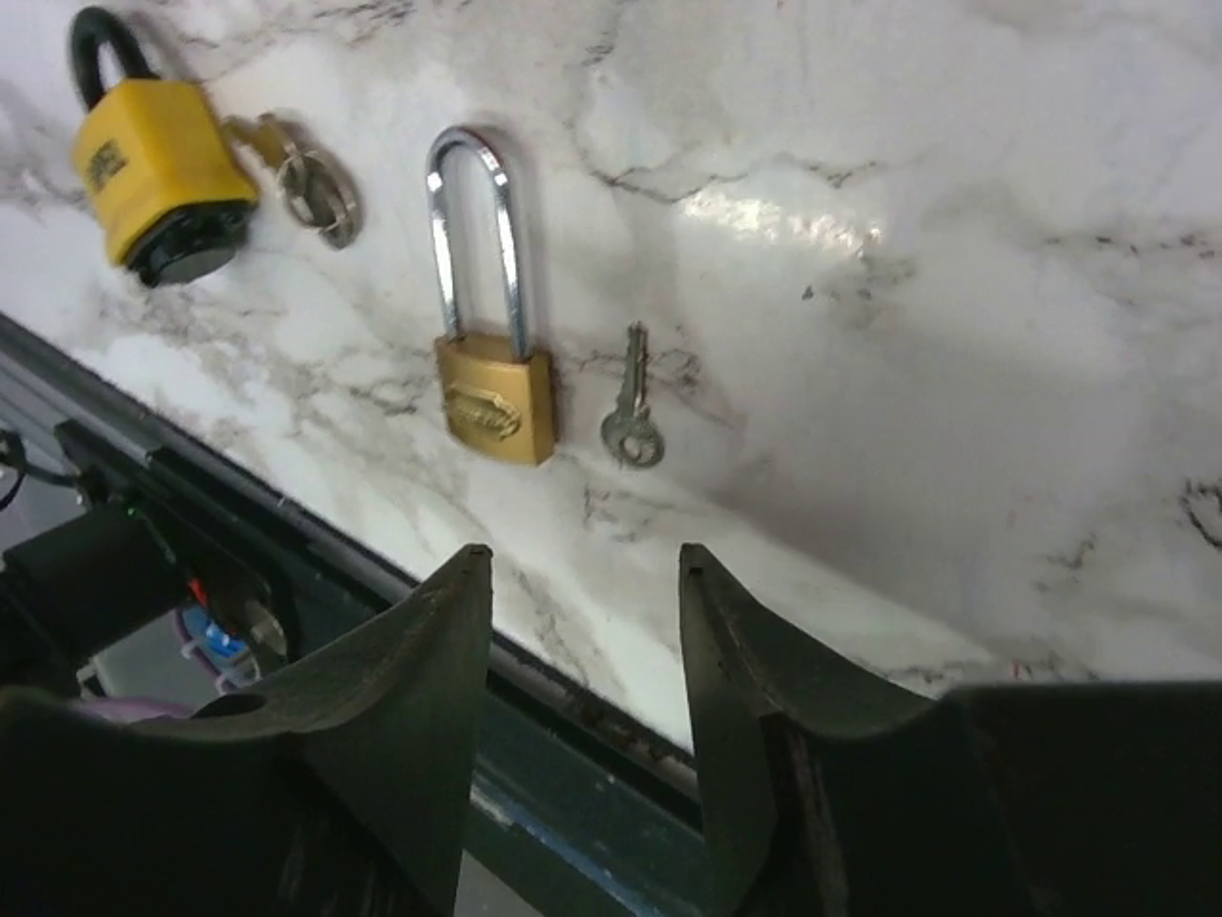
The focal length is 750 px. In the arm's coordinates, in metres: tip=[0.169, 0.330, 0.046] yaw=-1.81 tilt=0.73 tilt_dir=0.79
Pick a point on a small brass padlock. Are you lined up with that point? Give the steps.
Small brass padlock: at (493, 384)
Spot straight below the gripper: (668, 496)
Gap right in the picture ≈ -0.040 m
Gap up in the picture ≈ 0.021 m
Picture right, in the arm's axes = (cos(yaw), sin(yaw)) = (cos(-1.81), sin(-1.81)) = (-0.237, -0.972)
Picture up, in the arm's axes = (-sin(yaw), cos(yaw)) = (0.972, -0.237)
Move = gap right × picture right + gap up × picture up = -0.040 × (-0.237, -0.972) + 0.021 × (0.972, -0.237) = (0.030, 0.034) m
Target = tip + move = (0.169, 0.330) + (0.030, 0.034) = (0.199, 0.364) m
Length of the move = √(0.030² + 0.034²) = 0.045 m
Lined up (within 0.02 m)? 0.045 ≥ 0.02, so no
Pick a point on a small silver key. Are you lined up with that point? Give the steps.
Small silver key: at (634, 402)
Spot straight below the gripper: (668, 496)
Gap right in the picture ≈ -0.008 m
Gap up in the picture ≈ 0.022 m
Picture right, in the arm's axes = (cos(yaw), sin(yaw)) = (cos(-1.81), sin(-1.81)) = (-0.237, -0.972)
Picture up, in the arm's axes = (-sin(yaw), cos(yaw)) = (0.972, -0.237)
Move = gap right × picture right + gap up × picture up = -0.008 × (-0.237, -0.972) + 0.022 × (0.972, -0.237) = (0.023, 0.003) m
Target = tip + move = (0.169, 0.330) + (0.023, 0.003) = (0.192, 0.333) m
Length of the move = √(0.023² + 0.003²) = 0.023 m
Lined up (within 0.02 m)? 0.023 ≥ 0.02, so no
